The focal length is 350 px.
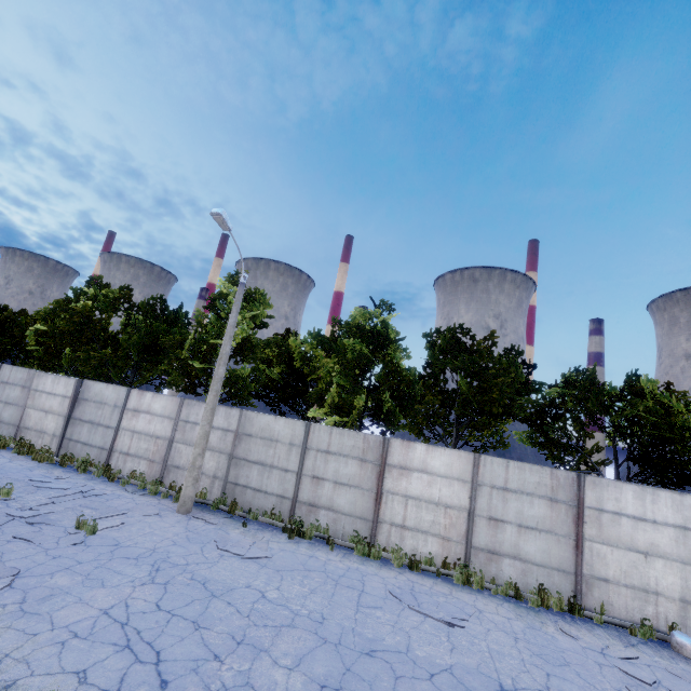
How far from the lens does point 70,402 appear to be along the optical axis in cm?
1645

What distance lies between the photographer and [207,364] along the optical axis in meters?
18.3

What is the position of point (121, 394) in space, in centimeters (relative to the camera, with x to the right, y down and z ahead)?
(-1042, 228, 1606)

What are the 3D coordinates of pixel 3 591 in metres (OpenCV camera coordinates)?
(-6.15, 4.42, 6.22)

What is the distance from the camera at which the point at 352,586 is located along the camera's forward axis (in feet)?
28.9

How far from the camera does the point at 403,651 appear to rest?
21.6 ft

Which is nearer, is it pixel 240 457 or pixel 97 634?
pixel 97 634

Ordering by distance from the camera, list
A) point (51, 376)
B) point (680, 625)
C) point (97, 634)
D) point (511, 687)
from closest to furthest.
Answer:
point (97, 634) → point (511, 687) → point (680, 625) → point (51, 376)

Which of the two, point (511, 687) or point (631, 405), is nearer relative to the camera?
point (511, 687)

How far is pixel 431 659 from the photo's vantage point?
256 inches

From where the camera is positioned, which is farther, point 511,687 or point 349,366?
point 349,366

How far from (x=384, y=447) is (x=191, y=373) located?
11459mm

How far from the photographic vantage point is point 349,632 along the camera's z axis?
271 inches

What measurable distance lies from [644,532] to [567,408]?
23.9 feet

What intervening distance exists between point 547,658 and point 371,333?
12385 mm

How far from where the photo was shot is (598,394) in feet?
48.3

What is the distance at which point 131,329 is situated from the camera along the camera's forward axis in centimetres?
2169

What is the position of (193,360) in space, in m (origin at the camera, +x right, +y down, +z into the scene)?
(-7.90, 0.76, 17.98)

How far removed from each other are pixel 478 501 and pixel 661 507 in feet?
16.2

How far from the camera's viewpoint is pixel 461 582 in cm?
1016

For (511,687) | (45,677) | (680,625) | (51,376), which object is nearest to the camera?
(45,677)

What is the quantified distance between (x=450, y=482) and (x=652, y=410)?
9116 mm

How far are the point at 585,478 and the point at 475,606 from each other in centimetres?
505
